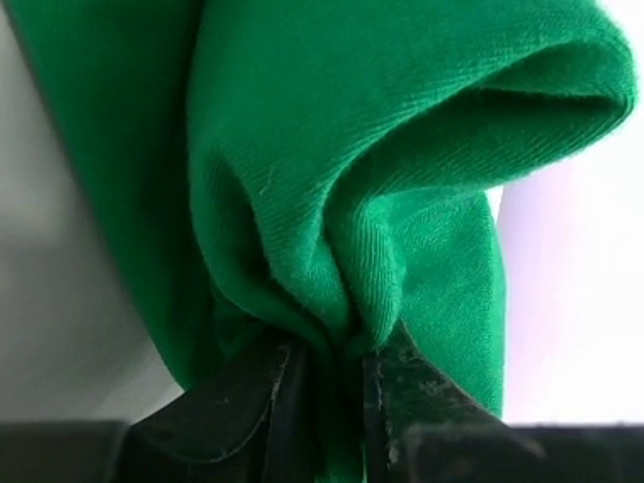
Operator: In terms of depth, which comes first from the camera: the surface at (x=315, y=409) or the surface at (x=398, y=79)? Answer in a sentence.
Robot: It looks like the surface at (x=398, y=79) is nearer.
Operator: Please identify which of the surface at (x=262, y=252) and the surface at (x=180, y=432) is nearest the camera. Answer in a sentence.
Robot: It looks like the surface at (x=180, y=432) is nearer.
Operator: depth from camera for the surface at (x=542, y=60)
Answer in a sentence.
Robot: Its depth is about 3.5 inches.
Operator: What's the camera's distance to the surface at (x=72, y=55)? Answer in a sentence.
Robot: The surface at (x=72, y=55) sits about 4.3 inches away.
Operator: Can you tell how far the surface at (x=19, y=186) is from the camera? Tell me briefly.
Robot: Depth: 4.2 inches.
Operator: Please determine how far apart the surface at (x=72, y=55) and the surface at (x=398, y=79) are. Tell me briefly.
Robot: 2.2 inches
